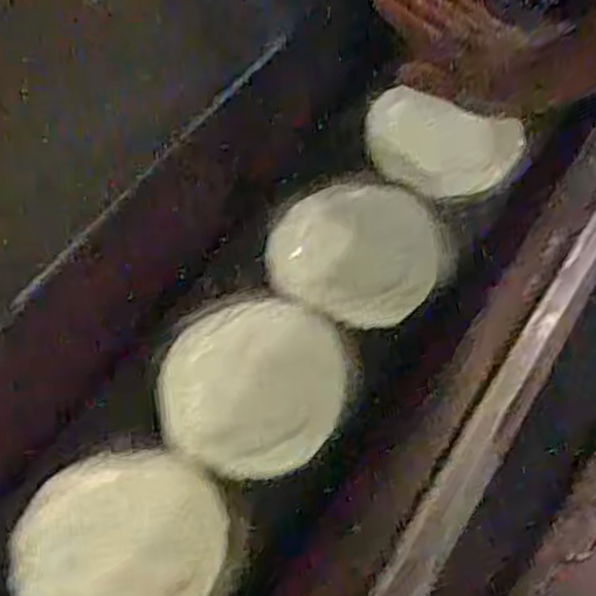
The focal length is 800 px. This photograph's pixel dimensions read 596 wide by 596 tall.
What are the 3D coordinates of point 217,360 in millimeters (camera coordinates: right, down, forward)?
(-61, 48, 612)

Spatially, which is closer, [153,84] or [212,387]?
[153,84]

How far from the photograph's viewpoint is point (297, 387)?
612 mm

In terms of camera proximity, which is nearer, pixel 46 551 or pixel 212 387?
pixel 46 551

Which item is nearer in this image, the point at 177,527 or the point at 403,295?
the point at 177,527

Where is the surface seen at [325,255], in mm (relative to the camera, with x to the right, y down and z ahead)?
(23, -35, 663)

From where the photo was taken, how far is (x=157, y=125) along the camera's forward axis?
0.578 metres

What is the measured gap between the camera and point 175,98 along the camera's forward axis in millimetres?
558

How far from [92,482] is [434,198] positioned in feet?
1.220

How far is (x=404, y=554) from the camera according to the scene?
25.96 inches

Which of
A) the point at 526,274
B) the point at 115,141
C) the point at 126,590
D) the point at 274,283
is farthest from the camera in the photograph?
the point at 526,274

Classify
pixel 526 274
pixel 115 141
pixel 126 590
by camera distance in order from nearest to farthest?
pixel 126 590 < pixel 115 141 < pixel 526 274

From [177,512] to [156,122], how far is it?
10.67 inches

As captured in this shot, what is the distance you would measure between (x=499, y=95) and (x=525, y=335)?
0.242m

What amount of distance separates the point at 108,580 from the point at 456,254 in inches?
15.19

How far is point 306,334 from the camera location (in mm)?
631

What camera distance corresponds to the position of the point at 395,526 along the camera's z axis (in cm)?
66.0

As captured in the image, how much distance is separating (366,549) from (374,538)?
0.012 metres

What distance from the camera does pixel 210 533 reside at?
53.4cm

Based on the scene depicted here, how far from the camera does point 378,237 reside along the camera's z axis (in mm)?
675

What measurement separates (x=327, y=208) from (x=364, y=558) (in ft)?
0.962

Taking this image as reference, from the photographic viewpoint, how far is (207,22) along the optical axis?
0.493m

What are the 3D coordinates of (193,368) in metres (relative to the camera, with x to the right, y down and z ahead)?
(-0.079, 0.054, 0.603)
